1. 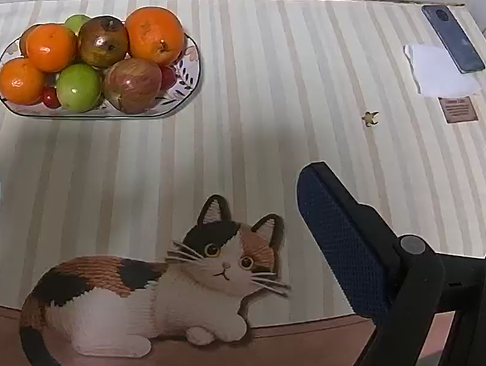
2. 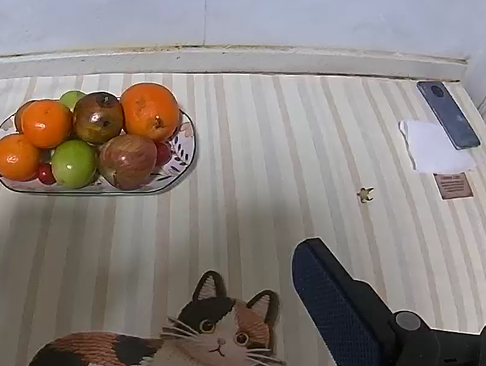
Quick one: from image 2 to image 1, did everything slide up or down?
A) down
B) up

B

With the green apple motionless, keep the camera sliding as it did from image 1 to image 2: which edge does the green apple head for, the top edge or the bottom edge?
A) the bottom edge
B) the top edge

A

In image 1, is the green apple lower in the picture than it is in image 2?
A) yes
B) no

B

